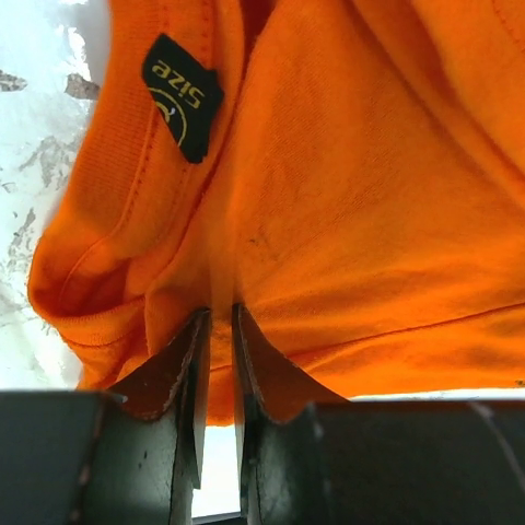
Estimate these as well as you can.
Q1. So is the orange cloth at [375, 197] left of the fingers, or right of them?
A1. right

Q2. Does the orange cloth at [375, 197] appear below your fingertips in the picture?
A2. No

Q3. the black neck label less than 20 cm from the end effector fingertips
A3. Yes

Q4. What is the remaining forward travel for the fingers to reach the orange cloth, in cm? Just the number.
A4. 0.7

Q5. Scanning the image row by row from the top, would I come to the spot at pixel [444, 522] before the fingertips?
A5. No

